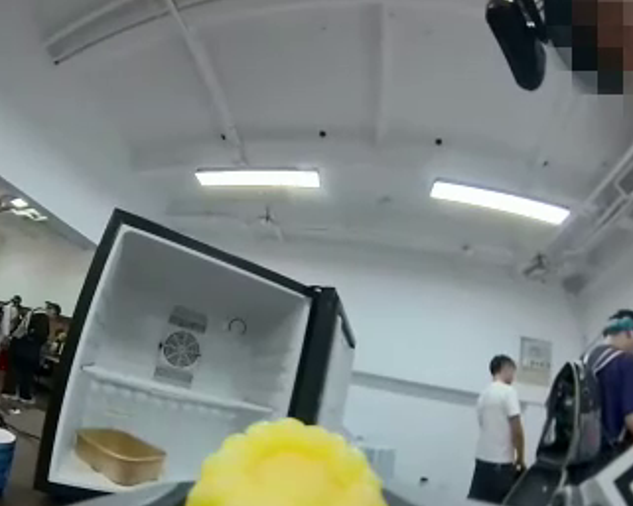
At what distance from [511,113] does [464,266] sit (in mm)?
1938

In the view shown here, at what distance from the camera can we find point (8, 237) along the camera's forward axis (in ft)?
10.272

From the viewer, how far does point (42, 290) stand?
3.240m

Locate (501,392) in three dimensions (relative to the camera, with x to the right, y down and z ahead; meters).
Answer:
(1.595, 1.065, 2.136)

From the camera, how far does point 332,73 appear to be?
2.509 metres

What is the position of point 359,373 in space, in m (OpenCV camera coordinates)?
(0.534, 1.362, 3.237)

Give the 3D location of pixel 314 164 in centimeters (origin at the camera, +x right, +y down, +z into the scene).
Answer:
(-1.1, -97.1, 333.5)

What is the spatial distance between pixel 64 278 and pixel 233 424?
4492 millimetres

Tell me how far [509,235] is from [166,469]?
4046 millimetres

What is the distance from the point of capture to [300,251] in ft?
13.487

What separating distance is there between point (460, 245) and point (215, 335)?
3.740m

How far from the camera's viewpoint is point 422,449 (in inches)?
108.64

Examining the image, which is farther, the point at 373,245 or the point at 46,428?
the point at 373,245

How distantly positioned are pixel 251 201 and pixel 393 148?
185.6 cm

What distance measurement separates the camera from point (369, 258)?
392.9 centimetres

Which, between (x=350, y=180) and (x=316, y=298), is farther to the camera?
(x=350, y=180)

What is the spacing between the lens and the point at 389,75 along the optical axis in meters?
2.394

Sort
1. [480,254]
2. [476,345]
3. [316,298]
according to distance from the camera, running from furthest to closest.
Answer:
[480,254], [476,345], [316,298]

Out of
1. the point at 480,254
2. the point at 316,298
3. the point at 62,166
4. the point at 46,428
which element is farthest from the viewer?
the point at 480,254

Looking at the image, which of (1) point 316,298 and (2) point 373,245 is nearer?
(1) point 316,298

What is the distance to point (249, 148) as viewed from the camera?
128.69 inches

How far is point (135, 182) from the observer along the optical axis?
3.500m

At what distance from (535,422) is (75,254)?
21.684ft
